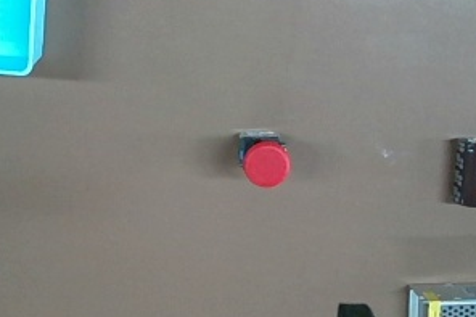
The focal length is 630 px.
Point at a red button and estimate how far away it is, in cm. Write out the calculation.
Position in the image: (267, 160)
Opposite edges: (243, 164), (290, 164)
Size in the image = 290 − 243 = 47 px
True size ≈ 3.9 cm
Depth = focal length × true size / size in the image = 630 × 3.9 / 47 = 52.3 cm
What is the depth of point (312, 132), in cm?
58.9
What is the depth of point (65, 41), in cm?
57.2
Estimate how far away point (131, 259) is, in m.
0.595
